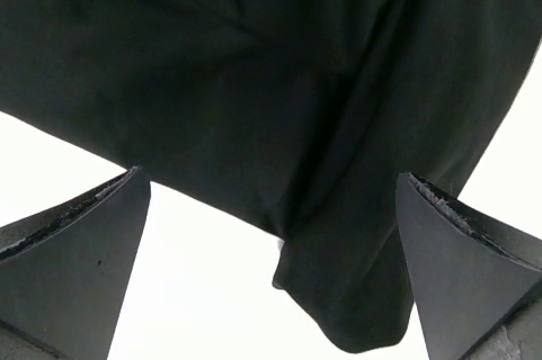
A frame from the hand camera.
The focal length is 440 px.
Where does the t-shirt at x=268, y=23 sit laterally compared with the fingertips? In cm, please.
left 0.4 cm
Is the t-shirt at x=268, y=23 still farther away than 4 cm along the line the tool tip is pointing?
yes
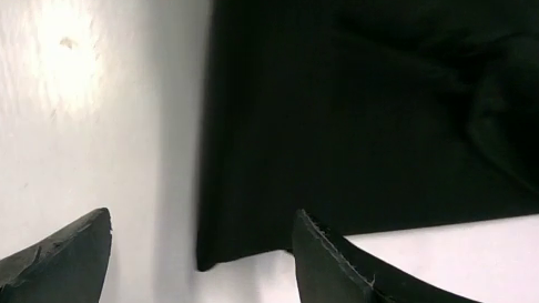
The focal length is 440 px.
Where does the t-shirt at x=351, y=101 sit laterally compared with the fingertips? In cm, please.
right 8.0 cm
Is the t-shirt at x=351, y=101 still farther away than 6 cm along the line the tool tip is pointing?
yes
